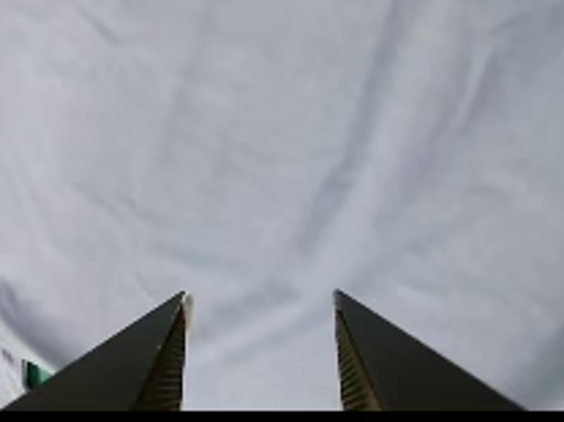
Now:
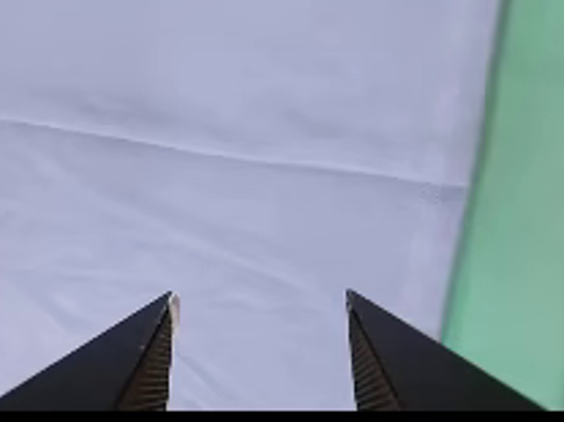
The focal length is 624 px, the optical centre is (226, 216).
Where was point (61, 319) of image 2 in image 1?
[288, 379]
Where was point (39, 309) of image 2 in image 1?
[268, 363]
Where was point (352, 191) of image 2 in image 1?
out of view
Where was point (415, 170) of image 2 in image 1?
out of view
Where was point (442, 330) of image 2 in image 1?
out of view
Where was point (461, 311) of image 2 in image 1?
out of view
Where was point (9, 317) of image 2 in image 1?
[237, 362]
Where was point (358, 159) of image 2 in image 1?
out of view
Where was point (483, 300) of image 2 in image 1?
out of view
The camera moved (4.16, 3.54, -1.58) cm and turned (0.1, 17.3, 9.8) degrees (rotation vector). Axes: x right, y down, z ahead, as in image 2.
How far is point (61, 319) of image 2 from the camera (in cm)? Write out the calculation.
Match in image 1: (288, 379)
Lens distortion: small
Without the rotation = (288, 379) rotated by (-0.1, -17.3, -9.8) degrees = (126, 385)
Parallax in y = 385 − 319 = 66 px
Pixels from centre = 385 − 216 = 169 px
Depth = (focal length × move down − pixels from centre × move ahead) / parallax = (624 × 3.54 − 169 × (-1.58)) / 66 = (2208.96 − (-267.02)) / 66 = 2475.98 / 66 = 37.5 cm
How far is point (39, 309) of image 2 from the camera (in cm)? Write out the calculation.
Match in image 1: (268, 363)
Lens distortion: small
Without the rotation = (268, 363) rotated by (-0.1, -17.3, -9.8) degrees = (103, 374)
Parallax in y = 374 − 309 = 65 px
Pixels from centre = 374 − 216 = 158 px
Depth = (focal length × move down − pixels from centre × move ahead) / parallax = (624 × 3.54 − 158 × (-1.58)) / 65 = (2208.96 − (-249.64)) / 65 = 2458.6 / 65 = 37.8 cm
